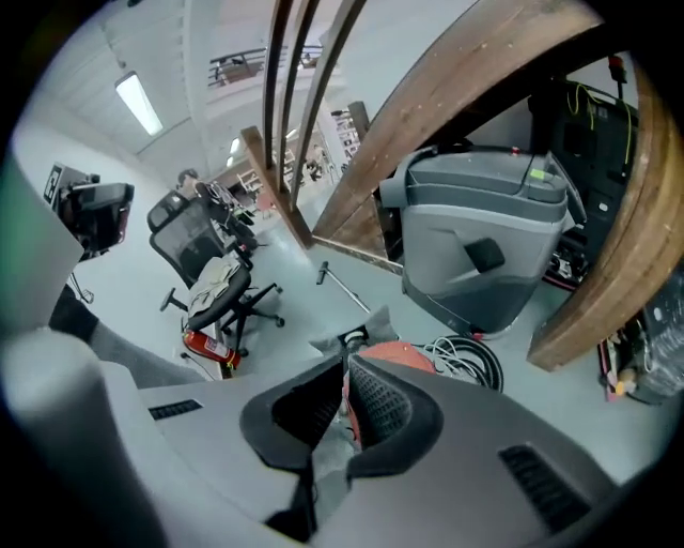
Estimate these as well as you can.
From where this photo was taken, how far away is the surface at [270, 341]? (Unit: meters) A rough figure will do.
1.06 meters.

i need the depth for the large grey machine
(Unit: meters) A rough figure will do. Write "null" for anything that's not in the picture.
0.33 meters.

